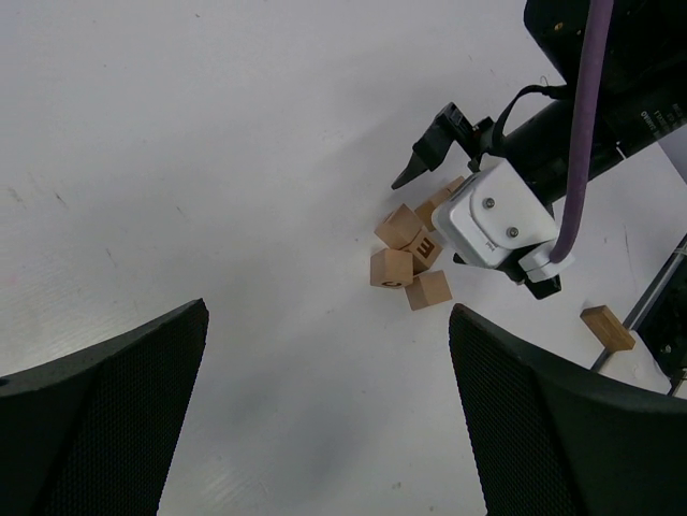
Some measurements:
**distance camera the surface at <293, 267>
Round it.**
15 in

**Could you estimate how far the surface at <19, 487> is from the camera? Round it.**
3 in

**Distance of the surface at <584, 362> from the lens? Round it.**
19 in

